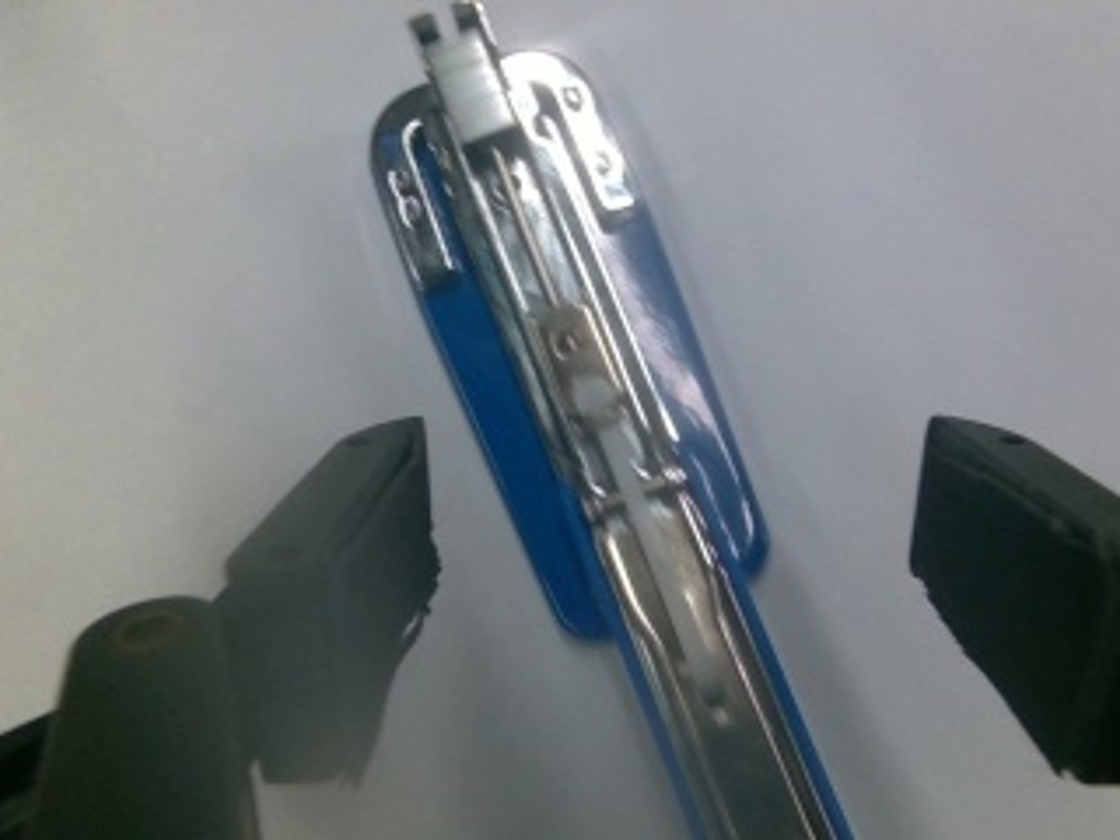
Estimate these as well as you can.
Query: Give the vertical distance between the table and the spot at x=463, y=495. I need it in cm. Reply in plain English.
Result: It's 0.0 centimetres up.
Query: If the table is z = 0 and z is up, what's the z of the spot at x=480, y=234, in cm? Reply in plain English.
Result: It's 2.5 centimetres up.
